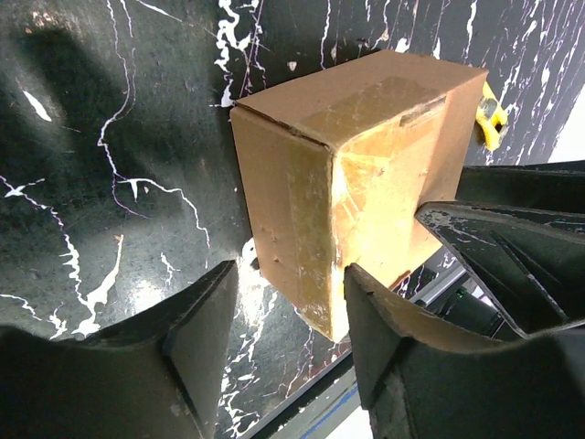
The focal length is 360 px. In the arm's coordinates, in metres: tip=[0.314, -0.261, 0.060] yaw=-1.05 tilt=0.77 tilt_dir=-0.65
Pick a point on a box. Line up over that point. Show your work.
Box: pixel (348, 145)
Spot straight below the gripper: (225, 219)
Offset right in the image ≈ 0.015 m
Offset up in the image ≈ 0.054 m
Image right, in the arm's axes = (cos(yaw), sin(yaw)) = (cos(-1.05), sin(-1.05)) = (0.498, -0.867)
Image up, in the arm's axes = (-sin(yaw), cos(yaw)) = (0.867, 0.498)
Move = offset right * image right + offset up * image up = 0.015 * (0.498, -0.867) + 0.054 * (0.867, 0.498) = (0.054, 0.014) m
New position = tip + move = (0.314, -0.261) + (0.054, 0.014) = (0.368, -0.247) m
Distance to move = sqrt(0.054^2 + 0.014^2) = 0.056 m
Lined up already (within 0.02 m)? 0.056 >= 0.02, so no
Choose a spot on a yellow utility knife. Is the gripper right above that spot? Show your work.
Yellow utility knife: pixel (490, 116)
Spot straight below the gripper: (225, 219)
Offset right in the image ≈ 0.260 m
Offset up in the image ≈ 0.007 m
Image right, in the arm's axes = (cos(yaw), sin(yaw)) = (cos(-1.05), sin(-1.05)) = (0.498, -0.867)
Image up, in the arm's axes = (-sin(yaw), cos(yaw)) = (0.867, 0.498)
Move = offset right * image right + offset up * image up = 0.260 * (0.498, -0.867) + 0.007 * (0.867, 0.498) = (0.136, -0.222) m
New position = tip + move = (0.314, -0.261) + (0.136, -0.222) = (0.450, -0.483) m
Distance to move = sqrt(0.136^2 + (-0.222)^2) = 0.260 m
Lined up (within 0.02 m)? 0.260 >= 0.02, so no
